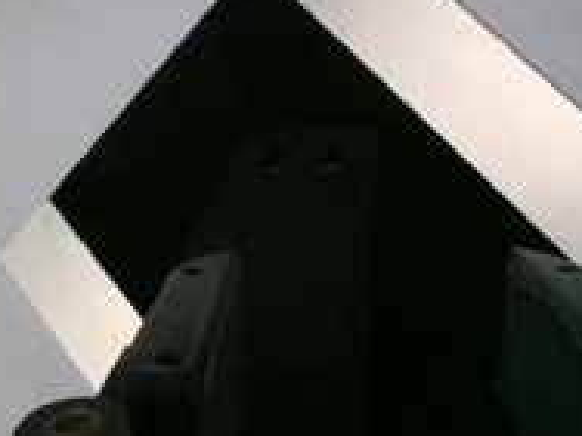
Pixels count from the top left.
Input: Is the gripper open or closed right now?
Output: The gripper is open, with a wide gap between its two fingers.
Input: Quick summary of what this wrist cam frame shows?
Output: Dark gripper parts with round holes are seen against a large black angular area, with pale cream strips and light grey surfaces around it.
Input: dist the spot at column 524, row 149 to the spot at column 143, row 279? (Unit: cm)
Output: 12.0 centimeters
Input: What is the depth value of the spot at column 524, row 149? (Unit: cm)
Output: 17.7 centimeters
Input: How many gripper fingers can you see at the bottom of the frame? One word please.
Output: Two
